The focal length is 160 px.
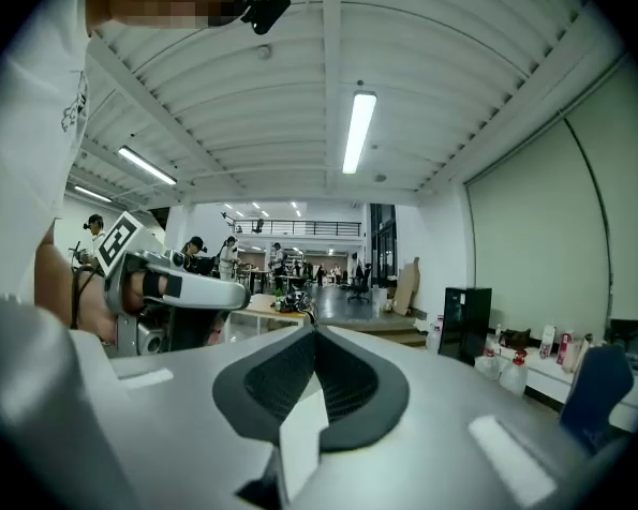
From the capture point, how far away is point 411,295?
318.4 centimetres

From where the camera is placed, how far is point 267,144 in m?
1.979

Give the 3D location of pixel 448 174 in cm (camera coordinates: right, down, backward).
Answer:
(212.2, -129.7, -203.4)

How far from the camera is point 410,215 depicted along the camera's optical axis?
3.611 meters

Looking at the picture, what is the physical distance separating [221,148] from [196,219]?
2747 millimetres

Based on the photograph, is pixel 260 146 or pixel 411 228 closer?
pixel 260 146

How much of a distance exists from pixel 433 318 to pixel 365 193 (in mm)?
2807

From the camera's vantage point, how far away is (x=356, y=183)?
3025 mm

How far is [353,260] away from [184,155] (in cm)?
601.5

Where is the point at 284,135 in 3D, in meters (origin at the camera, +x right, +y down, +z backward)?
(-0.462, -1.587, -1.821)

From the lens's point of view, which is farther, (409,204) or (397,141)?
(409,204)

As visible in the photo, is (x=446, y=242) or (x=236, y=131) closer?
(x=236, y=131)

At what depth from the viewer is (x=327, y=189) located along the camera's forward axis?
3059mm

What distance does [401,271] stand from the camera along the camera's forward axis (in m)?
3.917

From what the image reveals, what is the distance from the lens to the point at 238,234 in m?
5.622

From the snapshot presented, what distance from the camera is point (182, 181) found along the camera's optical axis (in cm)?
281.0

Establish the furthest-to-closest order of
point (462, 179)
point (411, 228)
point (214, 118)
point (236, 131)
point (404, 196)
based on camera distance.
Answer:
point (411, 228) → point (404, 196) → point (462, 179) → point (236, 131) → point (214, 118)

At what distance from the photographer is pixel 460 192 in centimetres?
200.2

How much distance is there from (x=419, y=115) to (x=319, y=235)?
4.822 meters

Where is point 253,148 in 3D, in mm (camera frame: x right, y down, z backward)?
(-985, -1586, -2045)

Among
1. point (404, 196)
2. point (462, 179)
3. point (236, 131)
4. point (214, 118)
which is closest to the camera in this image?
point (214, 118)

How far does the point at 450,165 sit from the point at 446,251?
1424 mm

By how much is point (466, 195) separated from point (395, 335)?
8.870 ft
